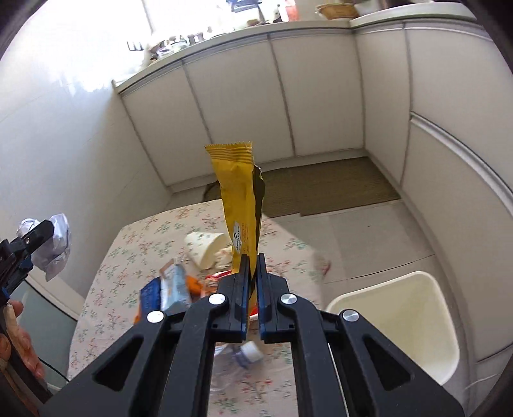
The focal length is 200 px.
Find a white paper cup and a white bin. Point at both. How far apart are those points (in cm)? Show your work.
White paper cup: at (202, 245), depth ≈ 38.4 cm
White bin: at (407, 307), depth ≈ 28.6 cm
Gap in the image plane ≈ 44.9 cm
Depth gap = 38.4 - 28.6 = 9.8 cm
Distance = √(gap in the image plane² + depth gap²) = √(44.9² + 9.8²) = 46.0 cm
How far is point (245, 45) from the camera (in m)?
0.620
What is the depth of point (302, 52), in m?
0.625
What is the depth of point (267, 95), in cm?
78.0
